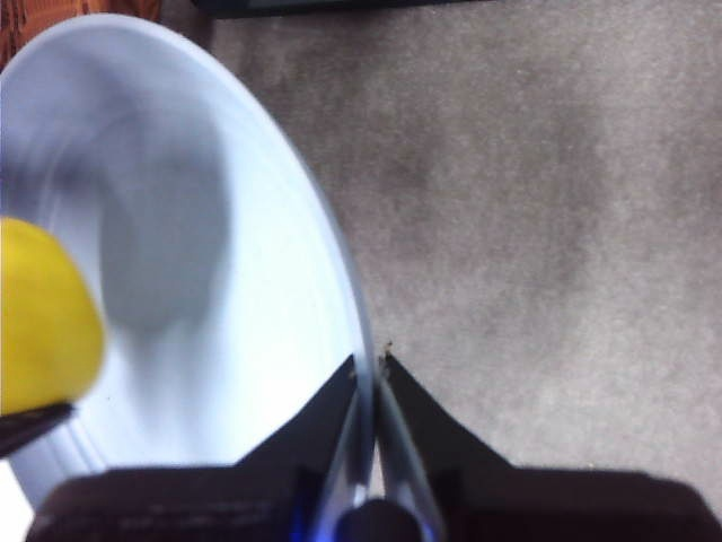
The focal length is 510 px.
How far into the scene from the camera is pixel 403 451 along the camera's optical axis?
9.1cm

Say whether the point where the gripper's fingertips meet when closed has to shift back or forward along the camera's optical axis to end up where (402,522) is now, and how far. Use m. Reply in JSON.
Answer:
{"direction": "back", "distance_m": 0.055}

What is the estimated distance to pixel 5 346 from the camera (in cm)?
15.9

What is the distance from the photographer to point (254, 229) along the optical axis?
16.3 centimetres

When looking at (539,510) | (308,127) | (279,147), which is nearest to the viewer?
(539,510)

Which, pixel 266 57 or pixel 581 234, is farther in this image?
pixel 266 57

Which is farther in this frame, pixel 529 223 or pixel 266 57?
pixel 266 57

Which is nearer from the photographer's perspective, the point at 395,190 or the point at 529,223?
the point at 529,223

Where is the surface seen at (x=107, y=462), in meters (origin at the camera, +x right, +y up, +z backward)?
(-0.107, -0.079, -0.208)

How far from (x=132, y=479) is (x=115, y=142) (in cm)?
15.7

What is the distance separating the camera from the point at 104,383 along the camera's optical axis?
0.682 feet

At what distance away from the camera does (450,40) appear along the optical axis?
0.735 ft

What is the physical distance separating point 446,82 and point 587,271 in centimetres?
10.1

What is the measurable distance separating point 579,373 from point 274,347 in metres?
0.12

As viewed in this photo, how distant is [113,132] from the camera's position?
7.09 inches

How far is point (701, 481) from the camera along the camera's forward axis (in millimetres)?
183

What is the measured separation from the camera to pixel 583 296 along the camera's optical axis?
20.1 cm

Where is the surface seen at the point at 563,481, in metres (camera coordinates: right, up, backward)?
(0.021, -0.023, -0.057)

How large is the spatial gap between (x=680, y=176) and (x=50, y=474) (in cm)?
27.1

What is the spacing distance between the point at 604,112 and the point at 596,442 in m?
0.13

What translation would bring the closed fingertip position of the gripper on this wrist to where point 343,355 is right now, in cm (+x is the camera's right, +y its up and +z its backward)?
(-0.9, 0.5, -2.5)

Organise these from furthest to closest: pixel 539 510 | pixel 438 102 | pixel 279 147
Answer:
pixel 438 102
pixel 279 147
pixel 539 510

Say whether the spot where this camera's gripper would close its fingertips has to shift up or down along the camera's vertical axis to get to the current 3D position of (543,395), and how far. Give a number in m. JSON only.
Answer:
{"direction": "down", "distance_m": 0.022}

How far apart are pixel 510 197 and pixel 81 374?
0.590ft

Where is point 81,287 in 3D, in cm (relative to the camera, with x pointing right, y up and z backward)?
(-10.5, -0.7, -18.7)

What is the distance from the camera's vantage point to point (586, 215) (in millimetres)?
200

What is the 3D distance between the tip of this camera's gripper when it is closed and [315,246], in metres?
0.05
